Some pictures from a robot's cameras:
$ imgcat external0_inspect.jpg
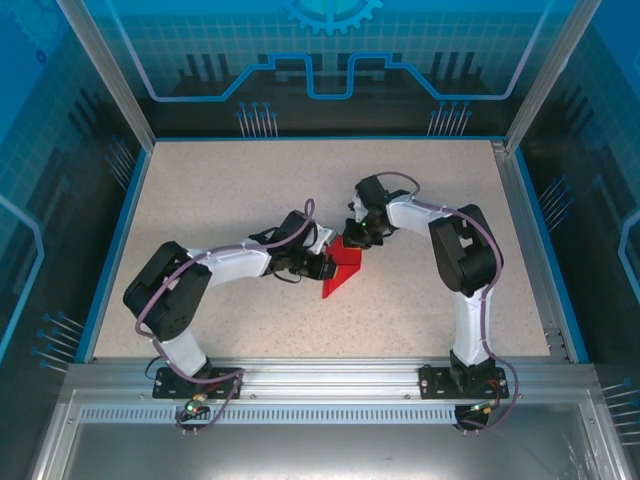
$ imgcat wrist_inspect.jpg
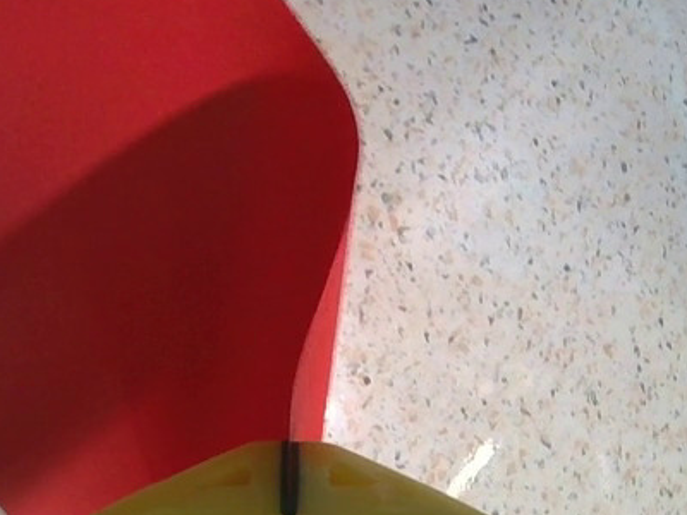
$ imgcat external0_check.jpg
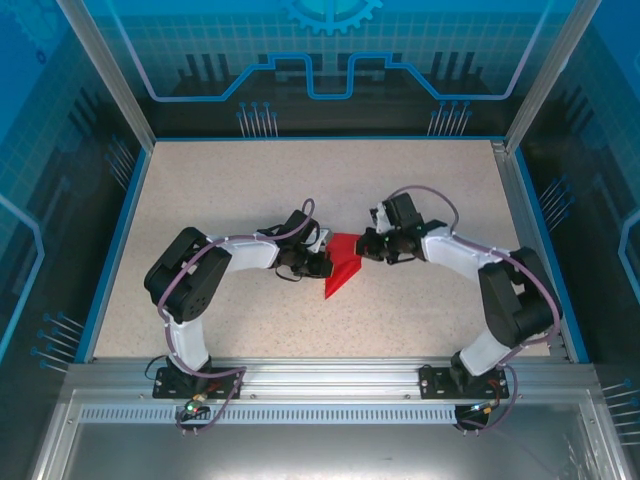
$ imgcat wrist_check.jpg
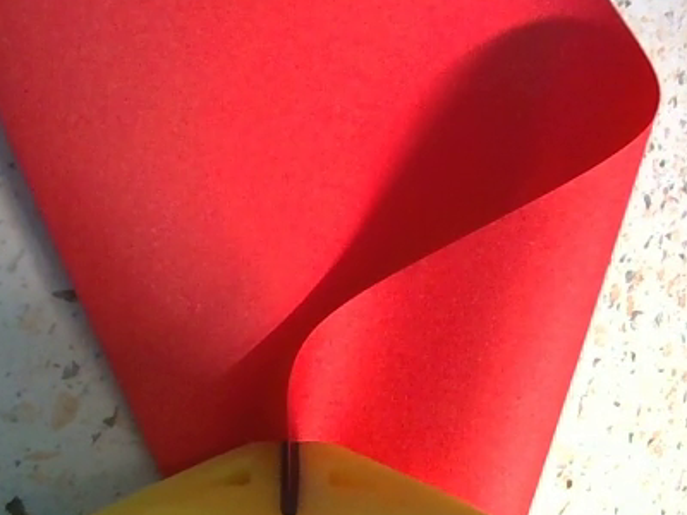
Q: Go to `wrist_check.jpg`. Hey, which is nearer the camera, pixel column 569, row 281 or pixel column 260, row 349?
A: Of pixel column 569, row 281 and pixel column 260, row 349, the camera is closer to pixel column 260, row 349.
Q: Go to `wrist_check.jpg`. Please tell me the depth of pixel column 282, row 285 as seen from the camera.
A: The camera sees pixel column 282, row 285 at a depth of 8.8 centimeters.
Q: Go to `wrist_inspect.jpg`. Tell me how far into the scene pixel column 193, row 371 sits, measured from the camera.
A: The distance from the camera to pixel column 193, row 371 is 13.2 centimeters.
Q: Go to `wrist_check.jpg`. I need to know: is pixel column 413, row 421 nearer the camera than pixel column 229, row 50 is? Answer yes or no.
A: No
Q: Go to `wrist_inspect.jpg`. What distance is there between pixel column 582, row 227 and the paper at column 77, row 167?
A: As the crow flies, pixel column 582, row 227 to the paper at column 77, row 167 is 16.0 centimeters.
